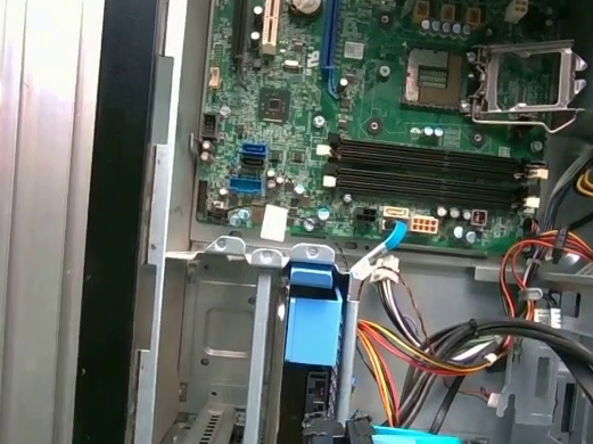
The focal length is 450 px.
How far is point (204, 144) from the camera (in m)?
0.31
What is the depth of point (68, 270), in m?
0.33
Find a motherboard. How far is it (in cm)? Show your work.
Location: (363, 112)
Endpoints: (202, 123), (568, 123)
Apparent size = 568 - 202 = 366 px
Real size ≈ 25.1 cm
Depth = focal length × real size / apparent size = 450 × 25.1 / 366 = 30.9 cm
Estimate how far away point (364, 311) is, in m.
0.33
